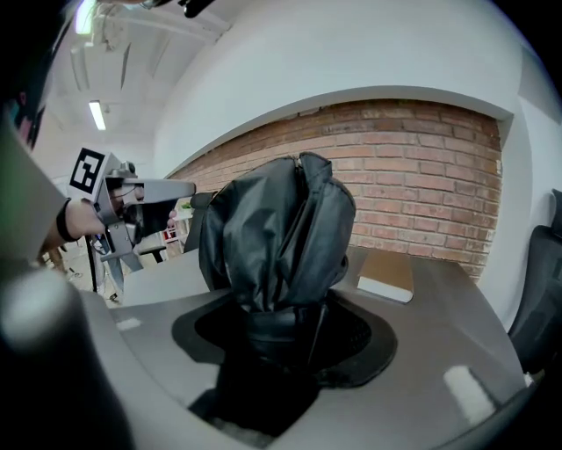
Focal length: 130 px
For this photo, is point x=390, y=146 or the spot at x=277, y=233 closer to the camera? -> the spot at x=277, y=233
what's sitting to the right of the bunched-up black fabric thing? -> a brown-covered notebook or book
Check whether the distance from the camera to point x=240, y=232 is below 4.7 cm. -> nope
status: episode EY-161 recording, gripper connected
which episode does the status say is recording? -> EY-161
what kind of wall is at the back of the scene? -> it's a red brick wall with white painted wall around it.
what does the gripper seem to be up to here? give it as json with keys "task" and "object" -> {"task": "handling or folding", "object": "black fabric item"}
At what distance from the camera does point x=199, y=166 appear? I need it in cm. -> about 128.3 cm
Please tell me the depth of point x=350, y=242 as seen from the camera. I need it in cm. -> about 59.1 cm
